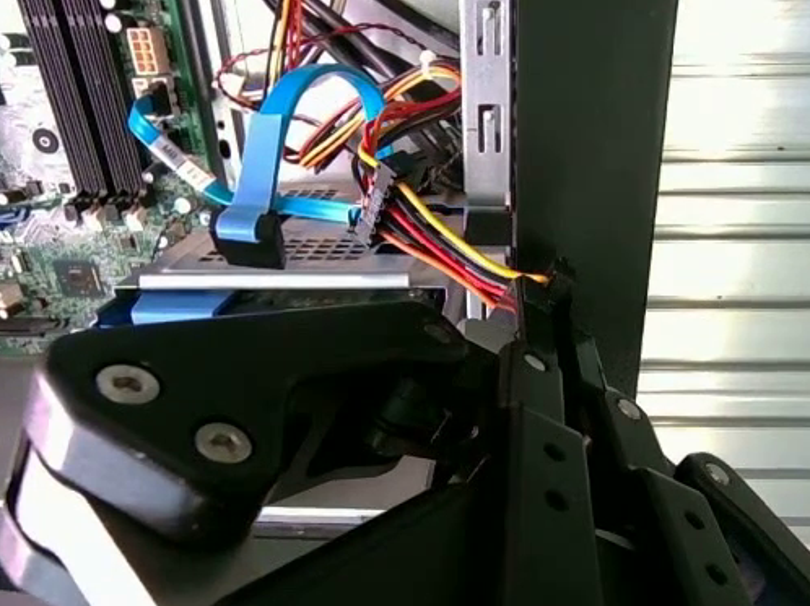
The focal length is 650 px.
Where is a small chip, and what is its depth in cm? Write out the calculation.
Pixel: (77, 275)
Opposite edges: (57, 278), (100, 278)
Span in the image = 100 - 57 = 43 px
True span ≈ 2.4 cm
Depth = focal length · true span / span in the image = 650 · 2.4 / 43 = 36.3 cm
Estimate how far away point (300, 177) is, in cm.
31.6
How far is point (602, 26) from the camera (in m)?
0.141
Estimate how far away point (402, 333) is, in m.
0.109
